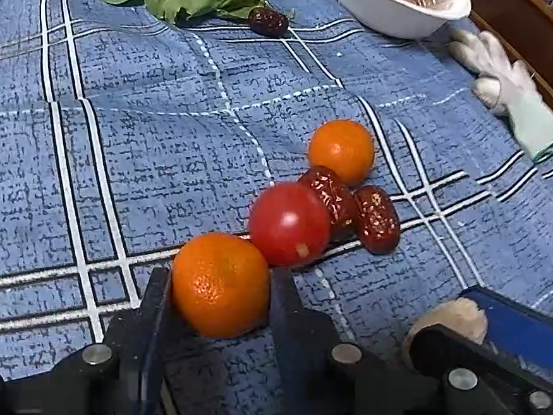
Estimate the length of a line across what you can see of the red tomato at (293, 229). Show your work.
Real span ≈ 2.8 cm
Endpoints: (263, 192), (315, 257)
Apparent span = √((315 − 263)² + (257 − 192)²) = 83 px
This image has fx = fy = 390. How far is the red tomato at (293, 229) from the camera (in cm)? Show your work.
Distance = focal length × real span / apparent span = 390 × 2.8 / 83 = 13.2 cm
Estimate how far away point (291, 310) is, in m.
0.095
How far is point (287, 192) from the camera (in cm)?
13.1
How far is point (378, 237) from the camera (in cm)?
14.8
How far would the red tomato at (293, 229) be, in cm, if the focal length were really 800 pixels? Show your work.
Distance = focal length × real span / apparent span = 800 × 2.8 / 83 = 27.0 cm
